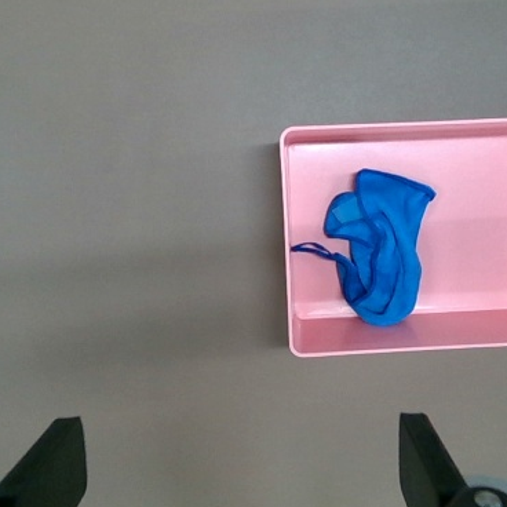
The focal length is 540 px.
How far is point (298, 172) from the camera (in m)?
0.64
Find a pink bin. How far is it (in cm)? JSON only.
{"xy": [440, 127], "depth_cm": 58.0}
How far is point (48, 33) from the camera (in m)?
0.62
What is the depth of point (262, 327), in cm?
66.5
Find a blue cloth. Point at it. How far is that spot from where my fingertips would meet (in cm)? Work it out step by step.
Where the fingertips would meet: at (242, 425), depth ~ 16.4 cm
Blue cloth: at (383, 251), depth ~ 62.5 cm
Forward = object depth - fingertip depth = 62.5 - 16.4 = 46.1 cm
Right of the fingertips ~ 13.5 cm
Down from the fingertips ~ -3.6 cm
Total distance = sqrt(forward**2 + right**2 + down**2) = sqrt(46.1**2 + 13.5**2 + (-3.6)**2) = 48.2 cm
